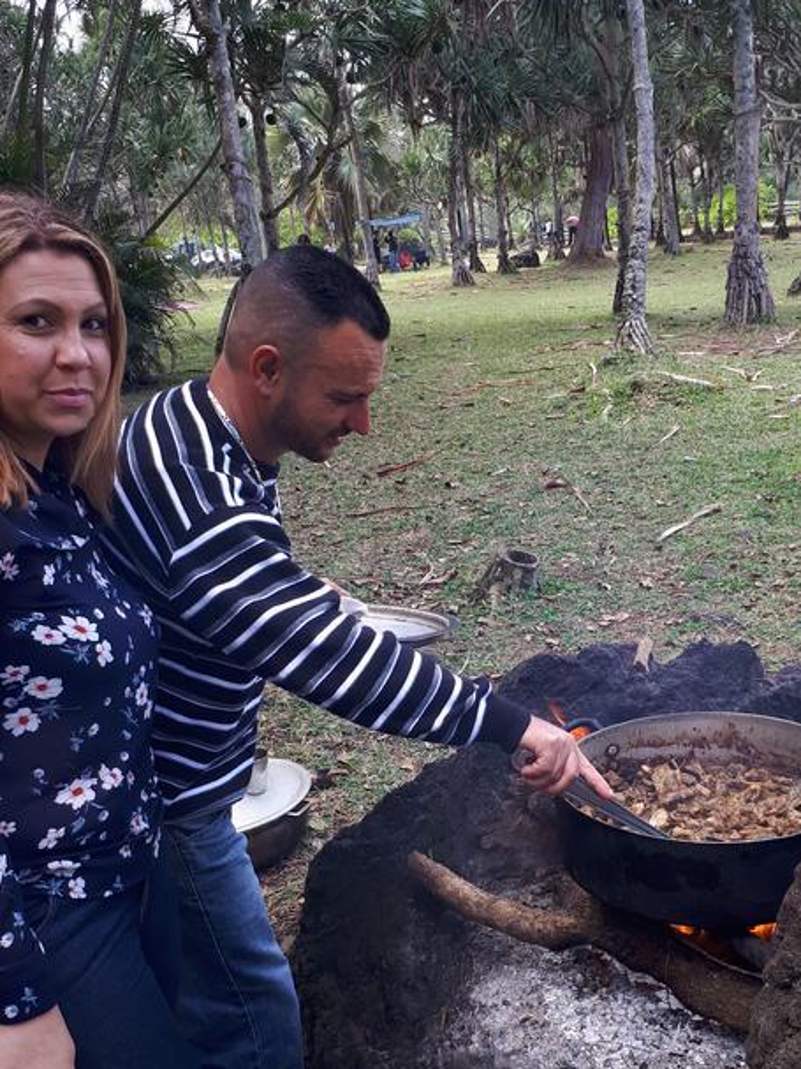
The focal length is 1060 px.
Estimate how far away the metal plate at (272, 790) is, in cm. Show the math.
Edge pixels: (284, 758), (246, 834)
Actual span ~ 30.5 cm
Span in pixels = sqrt((284 - 246)**2 + (834 - 758)**2) = 85 px
Depth = focal length * actual span / span in pixels = 1060 * 30.5 / 85 = 380.4 cm
